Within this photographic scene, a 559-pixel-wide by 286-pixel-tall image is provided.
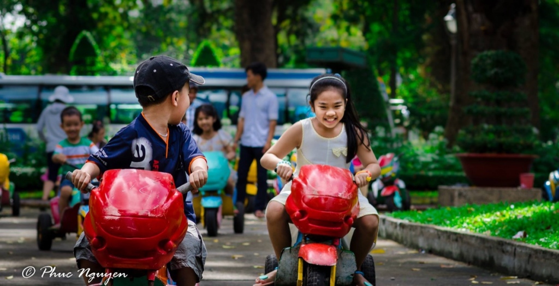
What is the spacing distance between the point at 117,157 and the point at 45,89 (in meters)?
24.4

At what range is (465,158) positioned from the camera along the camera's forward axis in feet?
44.8

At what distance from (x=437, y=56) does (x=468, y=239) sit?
2723 centimetres

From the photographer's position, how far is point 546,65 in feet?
91.7

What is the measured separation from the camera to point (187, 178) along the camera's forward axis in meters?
4.63

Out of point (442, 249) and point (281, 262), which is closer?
point (281, 262)

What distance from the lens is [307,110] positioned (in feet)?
22.0

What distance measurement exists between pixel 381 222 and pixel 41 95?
63.1 ft

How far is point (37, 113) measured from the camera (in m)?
27.7

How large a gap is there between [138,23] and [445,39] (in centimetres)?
1568

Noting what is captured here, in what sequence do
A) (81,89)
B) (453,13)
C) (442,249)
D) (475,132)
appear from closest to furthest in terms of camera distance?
(442,249) < (475,132) < (453,13) < (81,89)

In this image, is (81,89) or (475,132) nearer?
(475,132)

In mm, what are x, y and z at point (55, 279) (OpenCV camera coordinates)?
(-1701, 1040, 6672)

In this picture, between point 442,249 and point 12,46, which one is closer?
point 442,249

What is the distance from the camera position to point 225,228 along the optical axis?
1184 centimetres

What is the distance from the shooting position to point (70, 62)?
31.7 meters

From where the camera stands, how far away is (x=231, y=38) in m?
57.9

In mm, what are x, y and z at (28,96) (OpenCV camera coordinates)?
(-7977, -1472, 27891)

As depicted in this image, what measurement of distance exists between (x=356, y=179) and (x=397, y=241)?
17.0 feet

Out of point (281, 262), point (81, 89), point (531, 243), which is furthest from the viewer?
point (81, 89)

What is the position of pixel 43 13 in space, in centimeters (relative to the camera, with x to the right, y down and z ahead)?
(-847, -464, 3153)

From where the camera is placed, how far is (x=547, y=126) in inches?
1266

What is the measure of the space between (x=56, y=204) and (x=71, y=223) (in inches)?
29.0
